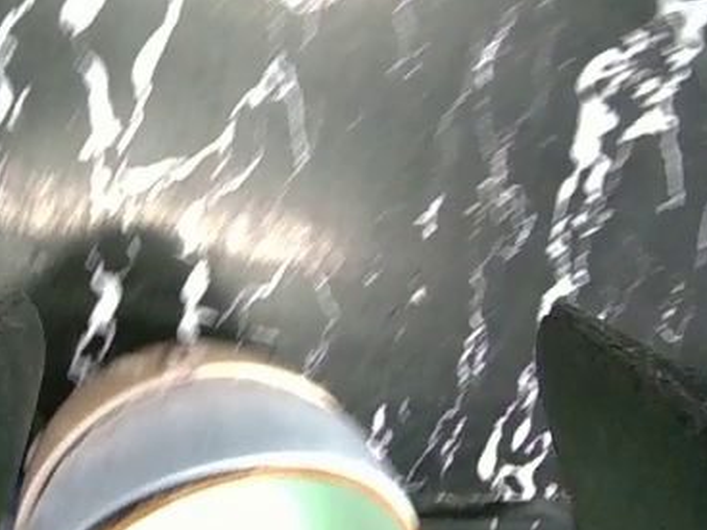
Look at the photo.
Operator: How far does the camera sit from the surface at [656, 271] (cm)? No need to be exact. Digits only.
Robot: 41
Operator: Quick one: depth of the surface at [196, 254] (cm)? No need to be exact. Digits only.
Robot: 31
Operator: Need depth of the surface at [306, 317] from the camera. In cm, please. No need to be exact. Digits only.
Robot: 34
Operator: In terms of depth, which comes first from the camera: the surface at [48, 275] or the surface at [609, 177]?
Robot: surface at [48, 275]
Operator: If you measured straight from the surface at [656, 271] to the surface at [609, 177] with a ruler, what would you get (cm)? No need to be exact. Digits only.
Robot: 6
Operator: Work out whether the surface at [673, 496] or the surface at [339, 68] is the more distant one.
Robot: surface at [339, 68]
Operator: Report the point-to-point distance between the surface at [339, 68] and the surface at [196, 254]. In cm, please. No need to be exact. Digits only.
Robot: 9
